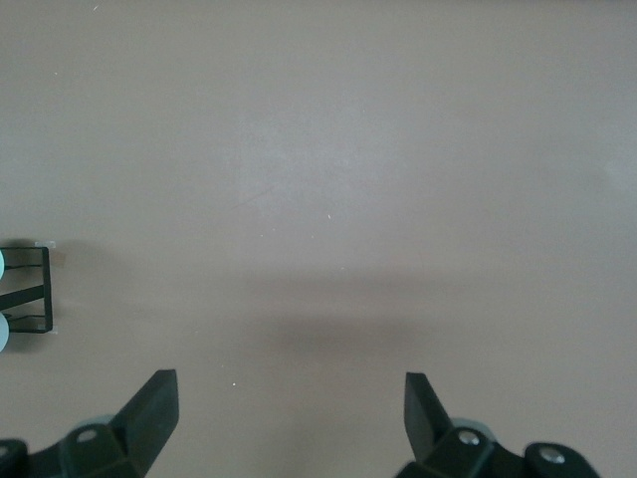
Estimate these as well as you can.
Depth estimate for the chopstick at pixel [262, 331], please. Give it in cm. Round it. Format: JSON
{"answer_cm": null}
